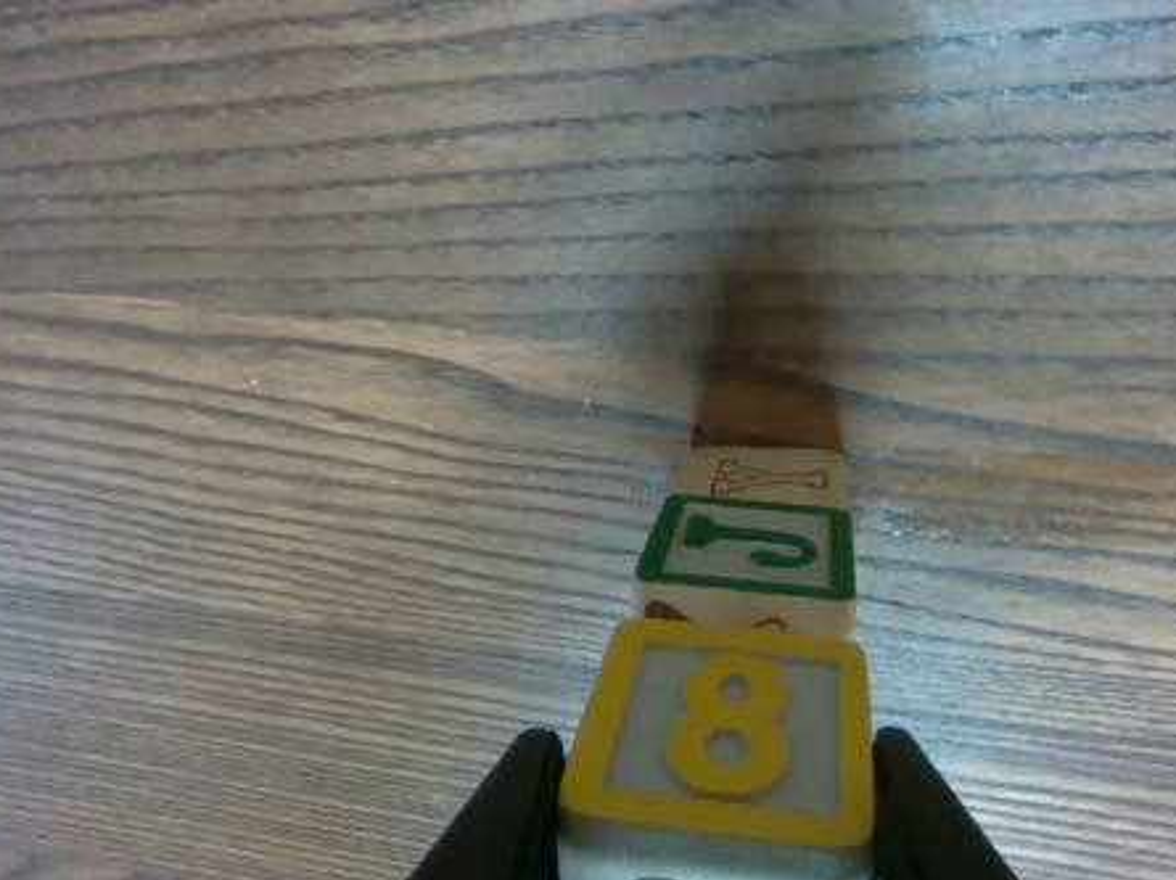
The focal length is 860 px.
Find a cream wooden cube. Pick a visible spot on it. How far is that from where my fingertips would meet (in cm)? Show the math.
Where the fingertips would meet: pixel (681, 781), depth ≈ 9.5 cm
Cream wooden cube: pixel (720, 778), depth ≈ 7.6 cm
Ahead = object depth - fingertip depth = 7.6 - 9.5 = -1.9 cm
Right of the fingertips ≈ 0.4 cm
Down from the fingertips ≈ -0.7 cm
Distance = √(ahead² + right² + down²) = √((-1.9)² + 0.4² + (-0.7)²) = 2.1 cm
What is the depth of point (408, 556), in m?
0.19
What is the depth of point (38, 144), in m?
0.17
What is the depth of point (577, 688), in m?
0.19
